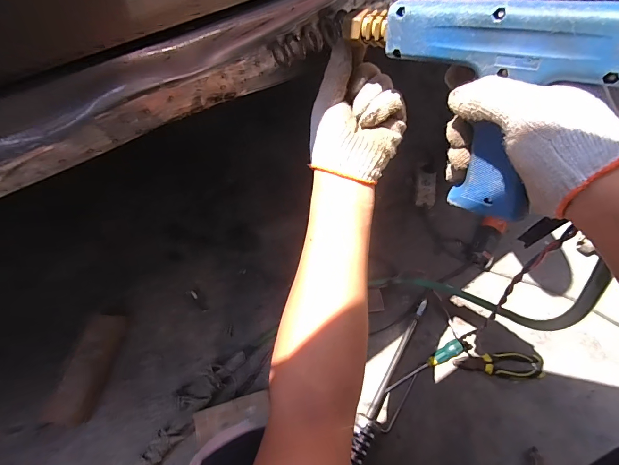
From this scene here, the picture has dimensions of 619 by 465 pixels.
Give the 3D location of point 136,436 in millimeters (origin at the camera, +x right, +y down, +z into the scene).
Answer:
(-342, 403, 665)

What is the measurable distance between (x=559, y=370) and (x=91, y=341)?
1068 mm

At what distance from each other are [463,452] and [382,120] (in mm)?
694

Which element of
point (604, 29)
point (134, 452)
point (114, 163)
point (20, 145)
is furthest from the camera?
point (114, 163)

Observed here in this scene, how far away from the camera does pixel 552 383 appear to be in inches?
29.36

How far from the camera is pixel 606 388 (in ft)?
2.388

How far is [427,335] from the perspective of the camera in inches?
31.29

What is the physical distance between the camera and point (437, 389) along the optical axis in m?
0.741

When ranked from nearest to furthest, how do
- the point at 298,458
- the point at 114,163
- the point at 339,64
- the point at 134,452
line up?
the point at 298,458, the point at 339,64, the point at 134,452, the point at 114,163

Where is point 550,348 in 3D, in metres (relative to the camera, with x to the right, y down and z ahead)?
(0.563, 0.271, 0.785)

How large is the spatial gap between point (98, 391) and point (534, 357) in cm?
96.9

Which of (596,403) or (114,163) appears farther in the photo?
(114,163)

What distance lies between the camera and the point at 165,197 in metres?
0.990

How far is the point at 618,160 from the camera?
199mm

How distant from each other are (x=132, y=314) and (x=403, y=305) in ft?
2.155

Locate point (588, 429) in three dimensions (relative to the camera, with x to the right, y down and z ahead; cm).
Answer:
(58.3, 41.1, 70.2)

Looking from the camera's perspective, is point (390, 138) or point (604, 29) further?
point (390, 138)

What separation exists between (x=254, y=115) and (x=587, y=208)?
973mm

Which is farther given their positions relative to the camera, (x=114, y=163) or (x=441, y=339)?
(x=114, y=163)

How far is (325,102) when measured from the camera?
324 millimetres

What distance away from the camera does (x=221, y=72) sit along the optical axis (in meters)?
0.274

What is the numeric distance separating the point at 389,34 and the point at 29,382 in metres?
1.072

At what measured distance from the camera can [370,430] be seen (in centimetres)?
66.2
